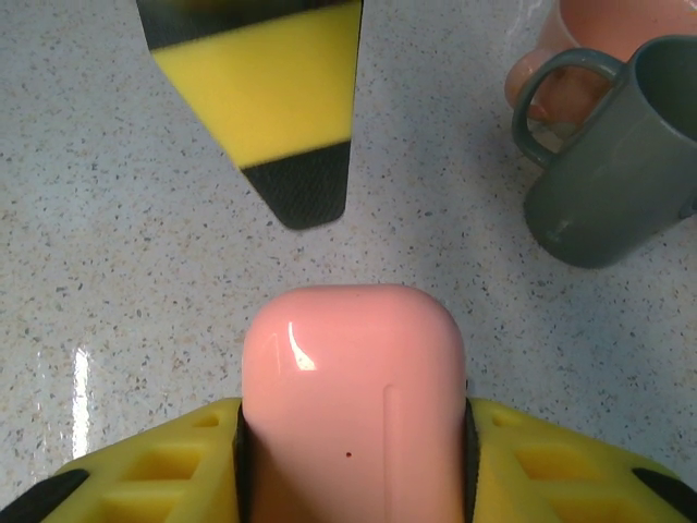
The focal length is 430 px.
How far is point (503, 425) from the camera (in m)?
0.077
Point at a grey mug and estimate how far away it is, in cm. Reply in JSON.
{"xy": [618, 184], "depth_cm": 21.7}
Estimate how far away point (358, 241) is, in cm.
27.3
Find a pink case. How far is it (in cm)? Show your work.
Pixel: (354, 369)
Opposite edges: (243, 404), (464, 404)
Apparent span = 464 - 243 = 221 px
True span ~ 4.1 cm
Distance = focal length * true span / apparent span = 430 * 4.1 / 221 = 8.0 cm
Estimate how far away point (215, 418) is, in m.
0.081
